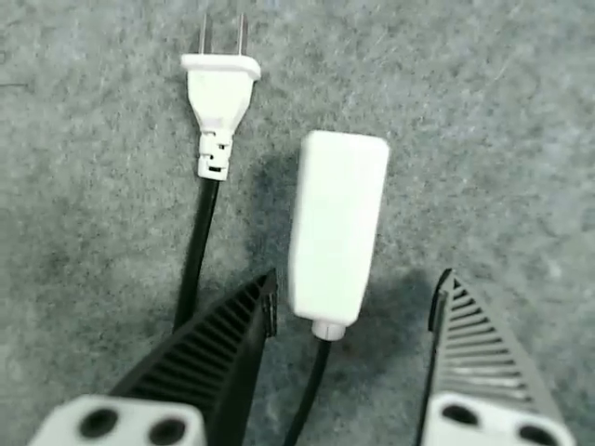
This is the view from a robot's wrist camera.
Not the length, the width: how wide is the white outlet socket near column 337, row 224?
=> 2.2 centimetres, roughly.
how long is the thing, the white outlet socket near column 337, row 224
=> Approximately 5.0 centimetres.
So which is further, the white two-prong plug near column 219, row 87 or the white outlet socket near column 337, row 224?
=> The white two-prong plug, by depth.
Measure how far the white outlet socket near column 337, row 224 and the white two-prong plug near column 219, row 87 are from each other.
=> They're about 6.2 centimetres apart.
